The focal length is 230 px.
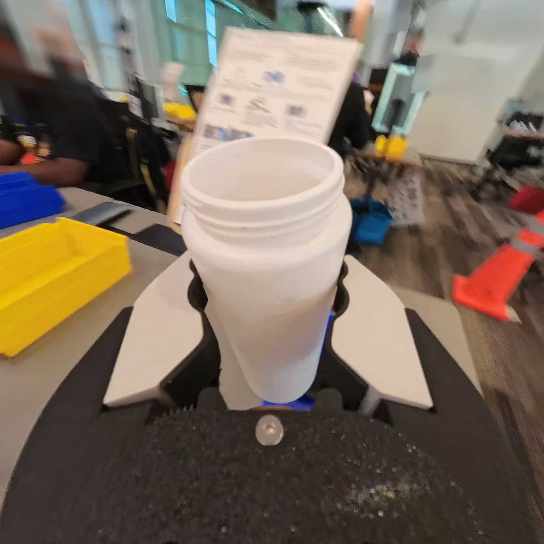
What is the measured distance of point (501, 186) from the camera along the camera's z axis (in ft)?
12.089

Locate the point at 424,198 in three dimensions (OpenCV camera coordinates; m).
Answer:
(2.145, -1.030, 3.209)

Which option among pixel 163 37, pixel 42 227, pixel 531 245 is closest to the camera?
pixel 42 227

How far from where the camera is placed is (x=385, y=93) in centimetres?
135.4

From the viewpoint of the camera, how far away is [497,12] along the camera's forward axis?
394.0 cm

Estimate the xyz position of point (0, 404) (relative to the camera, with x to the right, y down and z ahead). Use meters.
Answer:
(-0.408, 0.199, 0.343)

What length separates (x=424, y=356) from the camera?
0.069 m

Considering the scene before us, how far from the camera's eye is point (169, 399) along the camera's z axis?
0.202 ft

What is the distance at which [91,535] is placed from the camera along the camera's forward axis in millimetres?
36

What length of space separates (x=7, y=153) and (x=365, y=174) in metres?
4.093

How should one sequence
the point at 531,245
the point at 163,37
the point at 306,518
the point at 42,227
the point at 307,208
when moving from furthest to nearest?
the point at 163,37 → the point at 531,245 → the point at 42,227 → the point at 307,208 → the point at 306,518

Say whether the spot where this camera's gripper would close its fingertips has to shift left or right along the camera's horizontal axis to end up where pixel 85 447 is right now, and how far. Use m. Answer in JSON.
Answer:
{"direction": "left", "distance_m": 0.040}

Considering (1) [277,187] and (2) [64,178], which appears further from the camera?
(2) [64,178]

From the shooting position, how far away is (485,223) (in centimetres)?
267.3

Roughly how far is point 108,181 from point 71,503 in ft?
5.096

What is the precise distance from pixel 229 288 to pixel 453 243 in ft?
9.245

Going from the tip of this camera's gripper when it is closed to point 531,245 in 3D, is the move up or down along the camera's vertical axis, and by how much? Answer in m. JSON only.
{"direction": "up", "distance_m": 0.139}

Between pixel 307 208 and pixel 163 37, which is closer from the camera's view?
pixel 307 208

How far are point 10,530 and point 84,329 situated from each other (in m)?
0.530

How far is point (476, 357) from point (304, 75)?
1.571 m

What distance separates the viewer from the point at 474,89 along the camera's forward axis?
14.709ft

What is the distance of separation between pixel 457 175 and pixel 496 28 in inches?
99.35

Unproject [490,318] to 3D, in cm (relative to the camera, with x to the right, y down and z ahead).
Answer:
(141.0, 30.3, 147.4)

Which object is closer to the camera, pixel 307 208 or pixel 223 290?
pixel 307 208

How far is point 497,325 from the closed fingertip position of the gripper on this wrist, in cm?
194.8

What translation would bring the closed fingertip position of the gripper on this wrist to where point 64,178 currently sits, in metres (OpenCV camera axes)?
(-0.898, -0.393, 0.846)

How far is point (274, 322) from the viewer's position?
0.345 feet
